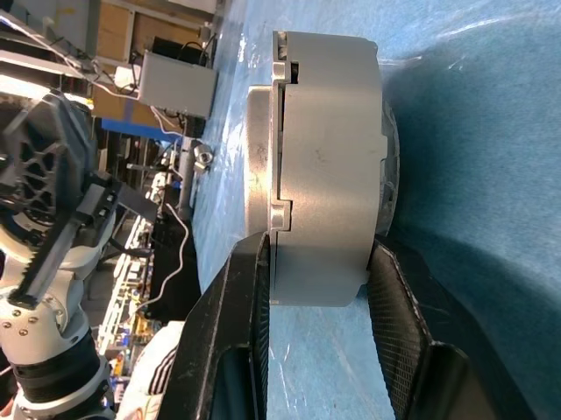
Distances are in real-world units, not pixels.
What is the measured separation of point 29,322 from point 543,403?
29.3cm

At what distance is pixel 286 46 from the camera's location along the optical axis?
0.096 metres

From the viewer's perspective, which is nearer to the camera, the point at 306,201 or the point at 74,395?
the point at 306,201

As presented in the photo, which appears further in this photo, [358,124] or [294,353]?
[294,353]

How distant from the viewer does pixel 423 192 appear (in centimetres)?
10.6

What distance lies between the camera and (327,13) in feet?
0.658

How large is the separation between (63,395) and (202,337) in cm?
29.4

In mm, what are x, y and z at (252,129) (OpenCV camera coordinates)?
(-7, -25, 102)

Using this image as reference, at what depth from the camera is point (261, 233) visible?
9.2 cm

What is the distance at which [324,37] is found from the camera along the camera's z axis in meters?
0.099

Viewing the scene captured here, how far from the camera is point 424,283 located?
68 millimetres

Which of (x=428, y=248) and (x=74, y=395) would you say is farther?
(x=74, y=395)

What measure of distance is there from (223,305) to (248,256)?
0.053ft

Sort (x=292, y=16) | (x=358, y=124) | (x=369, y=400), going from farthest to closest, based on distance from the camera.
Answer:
1. (x=292, y=16)
2. (x=369, y=400)
3. (x=358, y=124)

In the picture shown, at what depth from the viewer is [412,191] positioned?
4.34 inches

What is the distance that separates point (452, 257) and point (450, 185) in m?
0.020

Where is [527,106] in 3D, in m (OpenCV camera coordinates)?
(0.057, -0.025, 0.078)

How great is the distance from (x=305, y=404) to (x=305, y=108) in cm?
13.0

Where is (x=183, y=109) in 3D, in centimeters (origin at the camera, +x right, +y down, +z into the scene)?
(-22.0, -24.7, 82.4)

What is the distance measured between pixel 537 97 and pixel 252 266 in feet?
0.242

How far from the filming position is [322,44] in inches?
3.77

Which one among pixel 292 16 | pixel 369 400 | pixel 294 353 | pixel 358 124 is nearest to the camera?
pixel 358 124

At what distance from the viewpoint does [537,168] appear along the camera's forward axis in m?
0.075
